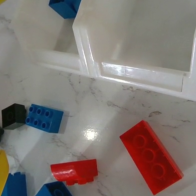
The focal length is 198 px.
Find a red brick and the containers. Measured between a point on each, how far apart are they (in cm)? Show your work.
Red brick: pixel (151, 156), depth ~ 19.5 cm
Containers: pixel (144, 71), depth ~ 19.5 cm
Difference across the image ~ 8.5 cm
Depth difference = 19.5 - 19.5 = 0.0 cm
Total distance = sqrt(difference across the image**2 + depth difference**2) = sqrt(8.5**2 + 0.0**2) = 8.5 cm
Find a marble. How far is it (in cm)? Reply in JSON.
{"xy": [109, 114], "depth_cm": 25.0}
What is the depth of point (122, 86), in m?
0.252
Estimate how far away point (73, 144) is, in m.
0.263
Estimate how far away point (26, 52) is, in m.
0.289
